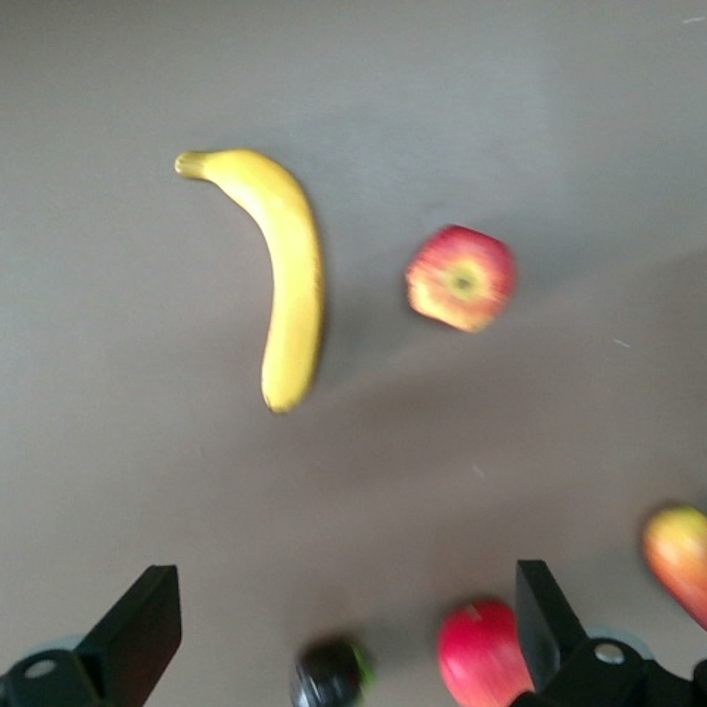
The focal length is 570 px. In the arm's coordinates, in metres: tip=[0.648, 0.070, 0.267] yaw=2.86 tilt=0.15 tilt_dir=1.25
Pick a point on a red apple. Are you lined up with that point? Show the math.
Red apple: pixel (463, 273)
Going straight down, the gripper lands at: (375, 357)
Gap right in the picture ~ 0.059 m
Gap up in the picture ~ 0.066 m
Picture right, in the arm's axes = (cos(yaw), sin(yaw)) = (cos(2.86), sin(2.86)) = (-0.961, 0.278)
Picture up, in the arm's axes = (-sin(yaw), cos(yaw)) = (-0.278, -0.961)
Move = gap right * picture right + gap up * picture up = 0.059 * (-0.961, 0.278) + 0.066 * (-0.278, -0.961) = (-0.075, -0.047) m
Goal = tip + move = (0.648, 0.070) + (-0.075, -0.047) = (0.573, 0.023) m
Length of the move = sqrt((-0.075)**2 + (-0.047)**2) = 0.089 m
Lined up (within 0.02 m)? 0.089 >= 0.02, so no
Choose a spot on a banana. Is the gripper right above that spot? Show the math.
Banana: pixel (254, 180)
Going straight down, the gripper lands at: (375, 357)
Gap right in the picture ~ -0.077 m
Gap up in the picture ~ 0.127 m
Picture right, in the arm's axes = (cos(yaw), sin(yaw)) = (cos(2.86), sin(2.86)) = (-0.961, 0.278)
Picture up, in the arm's axes = (-sin(yaw), cos(yaw)) = (-0.278, -0.961)
Move = gap right * picture right + gap up * picture up = -0.077 * (-0.961, 0.278) + 0.127 * (-0.278, -0.961) = (0.039, -0.143) m
Goal = tip + move = (0.648, 0.070) + (0.039, -0.143) = (0.687, -0.073) m
Length of the move = sqrt(0.039**2 + (-0.143)**2) = 0.148 m
Lined up (within 0.02 m)? 0.148 >= 0.02, so no
